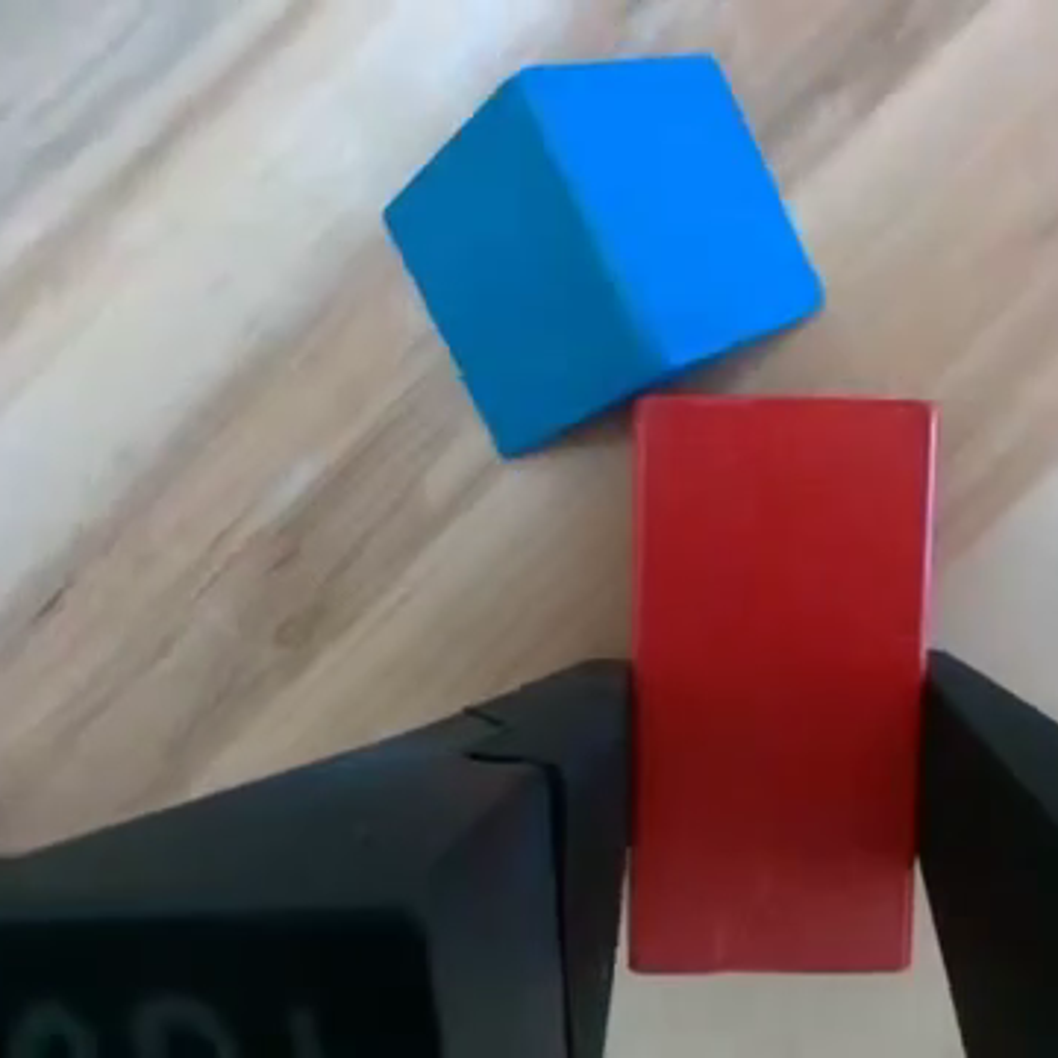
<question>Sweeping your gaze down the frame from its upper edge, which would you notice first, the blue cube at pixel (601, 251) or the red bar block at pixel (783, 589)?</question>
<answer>the blue cube</answer>
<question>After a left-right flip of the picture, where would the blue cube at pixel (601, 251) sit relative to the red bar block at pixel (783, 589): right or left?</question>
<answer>right</answer>
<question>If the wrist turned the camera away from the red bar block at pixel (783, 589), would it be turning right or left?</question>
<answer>left</answer>
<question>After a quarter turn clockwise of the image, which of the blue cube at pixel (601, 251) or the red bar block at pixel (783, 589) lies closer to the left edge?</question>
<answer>the red bar block</answer>
